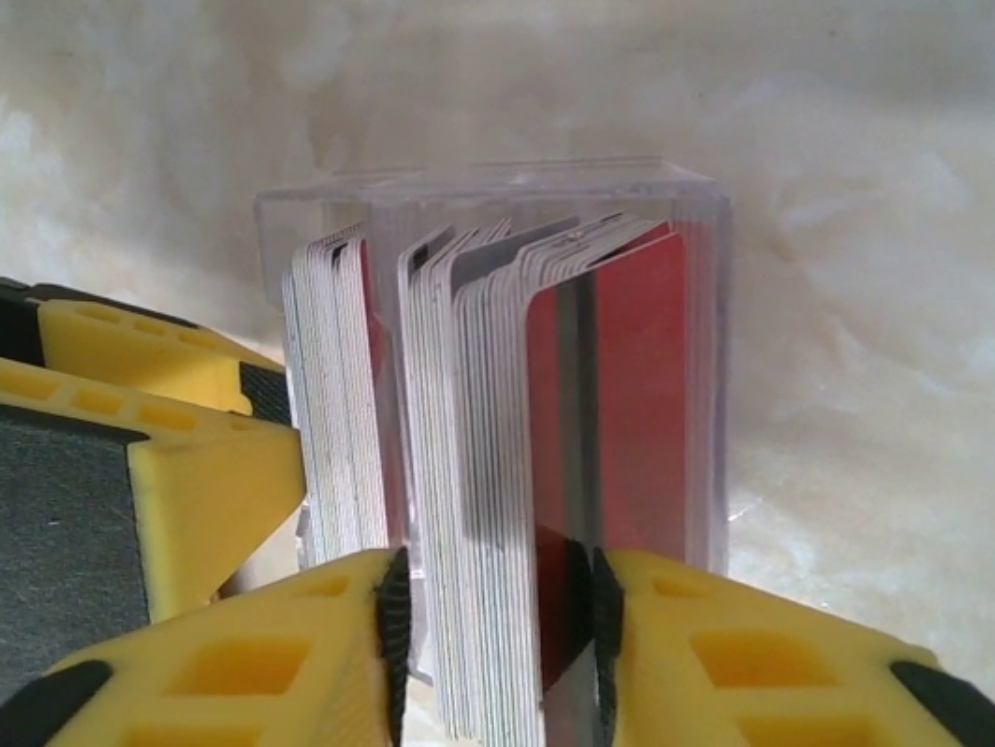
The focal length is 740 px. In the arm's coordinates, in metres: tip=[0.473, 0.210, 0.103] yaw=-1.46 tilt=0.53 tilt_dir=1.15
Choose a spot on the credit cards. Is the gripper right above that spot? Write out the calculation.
Credit cards: pixel (459, 410)
Where the gripper would land: (557, 520)
Offset right in the image: about -0.015 m
Offset up in the image: about 0.016 m
Image right, in the arm's axes = (cos(yaw), sin(yaw)) = (cos(-1.46), sin(-1.46)) = (0.111, -0.994)
Image up, in the arm's axes = (-sin(yaw), cos(yaw)) = (0.994, 0.111)
Move = offset right * image right + offset up * image up = -0.015 * (0.111, -0.994) + 0.016 * (0.994, 0.111) = (0.014, 0.017) m
Target = tip + move = (0.473, 0.210) + (0.014, 0.017) = (0.487, 0.227) m
Distance to move = sqrt(0.014^2 + 0.017^2) = 0.022 m
Lined up (within 0.02 m)? 0.022 >= 0.02, so no
